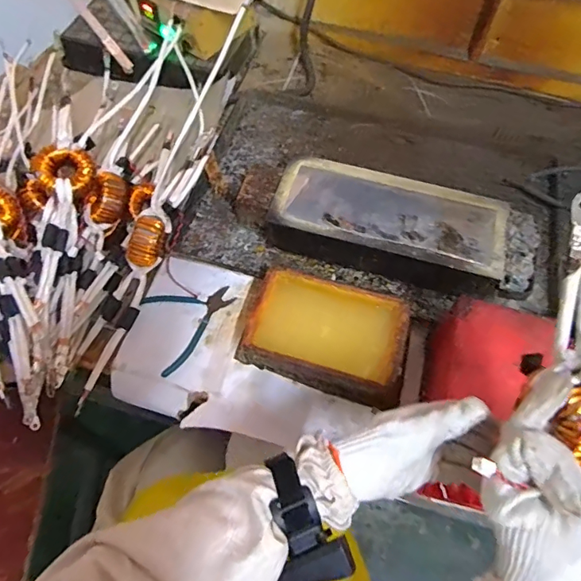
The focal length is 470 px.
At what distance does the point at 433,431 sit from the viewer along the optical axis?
0.388 metres

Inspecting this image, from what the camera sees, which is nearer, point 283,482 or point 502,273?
point 283,482

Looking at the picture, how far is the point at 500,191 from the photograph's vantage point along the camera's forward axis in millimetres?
812

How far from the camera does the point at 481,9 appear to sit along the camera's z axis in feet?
2.917

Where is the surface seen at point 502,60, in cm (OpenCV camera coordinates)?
(44.3, -48.0, 95.4)

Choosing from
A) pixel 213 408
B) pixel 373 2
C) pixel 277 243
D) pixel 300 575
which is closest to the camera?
pixel 300 575

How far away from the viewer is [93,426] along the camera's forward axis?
0.995 metres

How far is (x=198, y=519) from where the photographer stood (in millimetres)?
366

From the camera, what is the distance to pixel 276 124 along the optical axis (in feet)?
2.938

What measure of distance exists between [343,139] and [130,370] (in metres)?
0.555

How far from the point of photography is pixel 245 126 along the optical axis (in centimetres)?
88.9

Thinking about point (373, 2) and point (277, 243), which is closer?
point (277, 243)

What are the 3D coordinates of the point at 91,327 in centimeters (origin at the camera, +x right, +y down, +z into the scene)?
(-29.1, 5.3, 70.1)

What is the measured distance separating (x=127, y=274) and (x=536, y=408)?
579mm

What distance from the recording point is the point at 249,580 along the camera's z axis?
0.346 meters

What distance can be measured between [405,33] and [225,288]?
70.3 cm

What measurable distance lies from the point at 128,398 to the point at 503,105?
0.892m

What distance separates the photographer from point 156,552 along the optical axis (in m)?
0.345

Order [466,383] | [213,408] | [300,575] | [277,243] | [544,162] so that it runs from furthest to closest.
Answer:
[544,162]
[277,243]
[213,408]
[466,383]
[300,575]

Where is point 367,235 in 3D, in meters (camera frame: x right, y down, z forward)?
(0.110, -0.079, 0.665)

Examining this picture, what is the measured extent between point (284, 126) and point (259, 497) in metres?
0.705

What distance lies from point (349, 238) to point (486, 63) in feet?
1.984

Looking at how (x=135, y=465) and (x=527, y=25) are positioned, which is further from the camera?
(x=527, y=25)
